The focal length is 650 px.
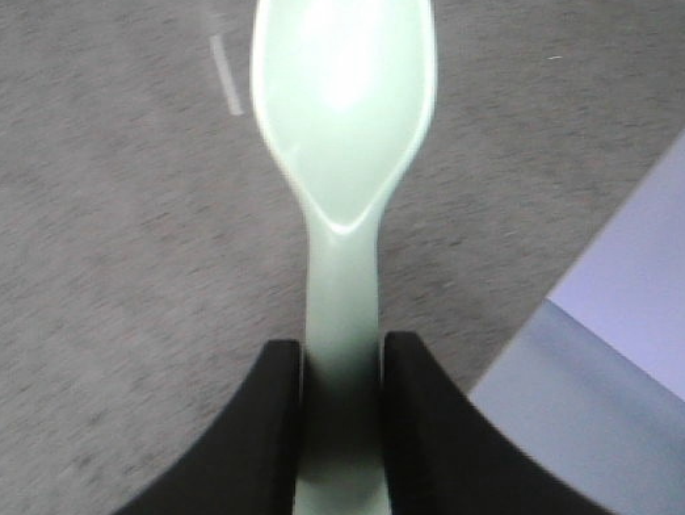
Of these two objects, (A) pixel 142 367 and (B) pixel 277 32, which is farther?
(A) pixel 142 367

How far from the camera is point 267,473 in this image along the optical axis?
0.257ft

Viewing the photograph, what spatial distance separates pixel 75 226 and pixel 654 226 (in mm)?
660

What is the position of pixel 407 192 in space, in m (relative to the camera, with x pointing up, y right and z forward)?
(0.049, 0.050, 0.492)

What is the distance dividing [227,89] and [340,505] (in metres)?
0.47

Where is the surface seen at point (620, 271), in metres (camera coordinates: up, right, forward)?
(-0.018, 0.385, 0.913)

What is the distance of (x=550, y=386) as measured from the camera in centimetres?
124.7

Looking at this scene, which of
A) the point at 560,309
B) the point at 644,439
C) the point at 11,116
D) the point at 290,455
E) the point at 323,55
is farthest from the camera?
the point at 644,439

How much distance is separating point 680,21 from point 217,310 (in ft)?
1.54

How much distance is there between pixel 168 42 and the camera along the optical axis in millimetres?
555

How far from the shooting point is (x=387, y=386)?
0.357 feet

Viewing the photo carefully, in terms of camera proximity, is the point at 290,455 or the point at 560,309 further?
the point at 560,309

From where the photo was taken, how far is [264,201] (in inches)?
19.21

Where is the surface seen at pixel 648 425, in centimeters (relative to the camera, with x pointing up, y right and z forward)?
(-30.2, 55.5, 121.3)

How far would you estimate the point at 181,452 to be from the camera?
410mm

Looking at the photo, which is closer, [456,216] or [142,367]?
[142,367]

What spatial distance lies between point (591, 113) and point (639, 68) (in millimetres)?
68

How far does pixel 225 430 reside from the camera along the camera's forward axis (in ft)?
0.29

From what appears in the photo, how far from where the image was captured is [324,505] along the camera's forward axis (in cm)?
10.9

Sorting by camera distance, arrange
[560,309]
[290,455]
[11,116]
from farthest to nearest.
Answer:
[560,309] > [11,116] > [290,455]

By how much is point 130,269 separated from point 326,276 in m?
0.37

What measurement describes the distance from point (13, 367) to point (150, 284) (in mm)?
97

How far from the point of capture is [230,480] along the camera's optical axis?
75 mm
